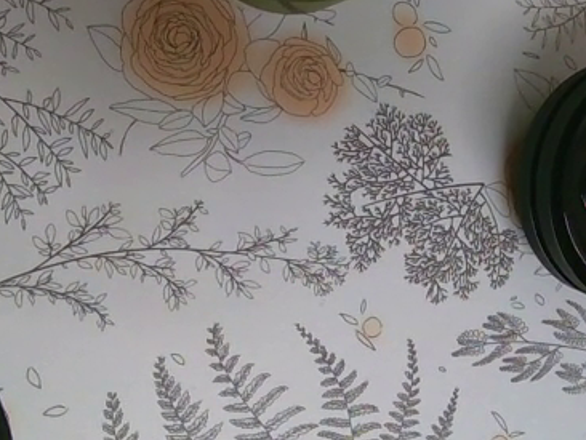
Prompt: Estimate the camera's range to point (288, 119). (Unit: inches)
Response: 8.2 in

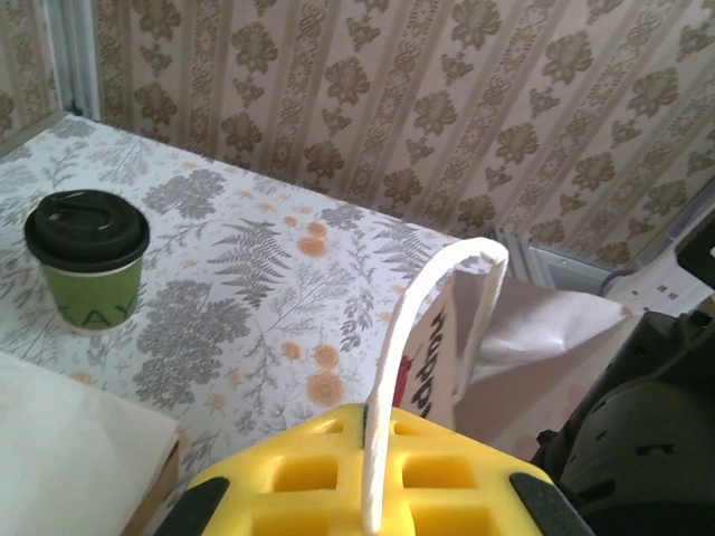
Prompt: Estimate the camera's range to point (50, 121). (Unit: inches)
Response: 24.8 in

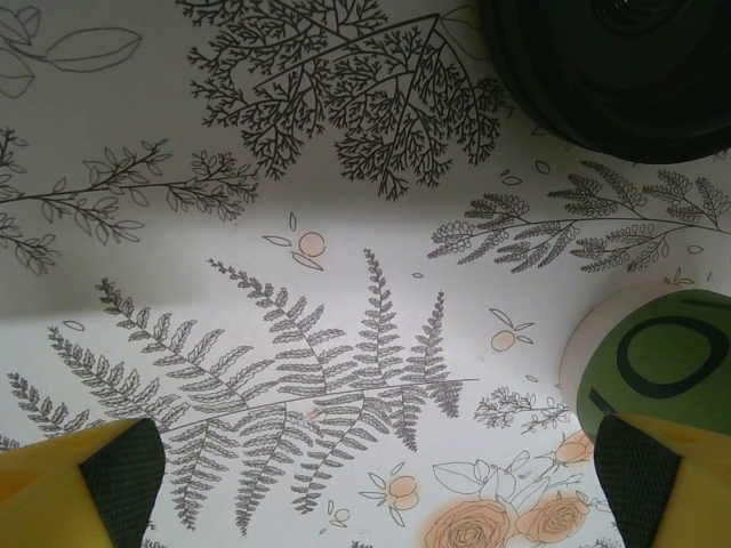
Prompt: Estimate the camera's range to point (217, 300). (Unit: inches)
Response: 5.0 in

